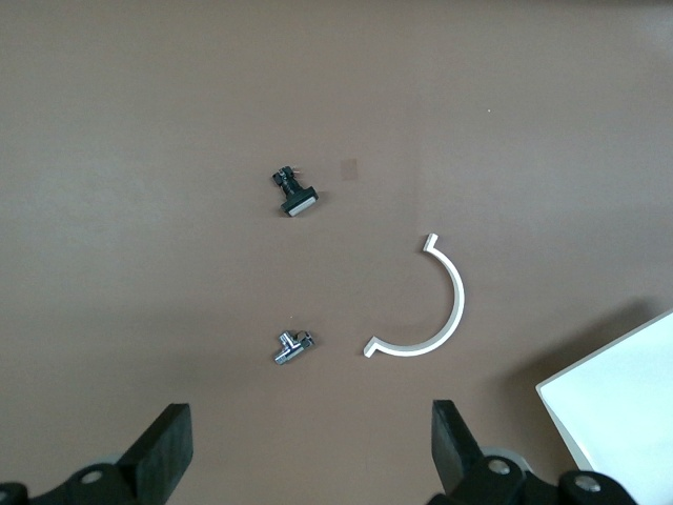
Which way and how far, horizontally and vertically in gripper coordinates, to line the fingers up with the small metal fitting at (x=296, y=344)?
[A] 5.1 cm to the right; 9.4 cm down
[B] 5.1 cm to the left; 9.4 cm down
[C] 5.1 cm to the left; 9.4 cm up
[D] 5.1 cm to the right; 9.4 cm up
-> [B] 5.1 cm to the left; 9.4 cm down
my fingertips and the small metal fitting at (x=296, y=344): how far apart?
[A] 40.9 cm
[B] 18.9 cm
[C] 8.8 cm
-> [A] 40.9 cm
